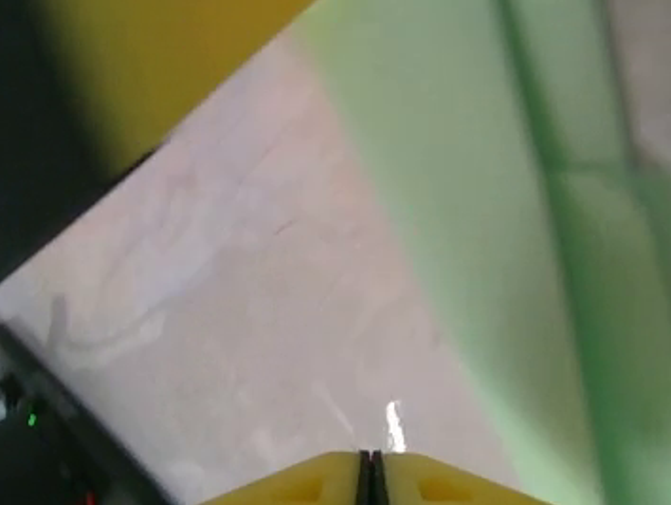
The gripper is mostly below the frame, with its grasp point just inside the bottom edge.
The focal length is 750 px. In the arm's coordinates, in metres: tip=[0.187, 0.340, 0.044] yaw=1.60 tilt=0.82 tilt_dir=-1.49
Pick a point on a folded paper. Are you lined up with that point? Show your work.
Folded paper: at (501, 187)
Going straight down, the gripper lands at: (529, 367)
Offset right in the image ~ -0.007 m
Offset up in the image ~ 0.028 m
Image right, in the arm's axes = (cos(yaw), sin(yaw)) = (cos(1.60), sin(1.60)) = (-0.029, 1.000)
Image up, in the arm's axes = (-sin(yaw), cos(yaw)) = (-1.000, -0.029)
Move = offset right * image right + offset up * image up = -0.007 * (-0.029, 1.000) + 0.028 * (-1.000, -0.029) = (-0.028, -0.008) m
Target = tip + move = (0.187, 0.340) + (-0.028, -0.008) = (0.159, 0.332) m
Length of the move = sqrt((-0.028)**2 + (-0.008)**2) = 0.029 m
Lined up (within 0.02 m)? 0.029 >= 0.02, so no
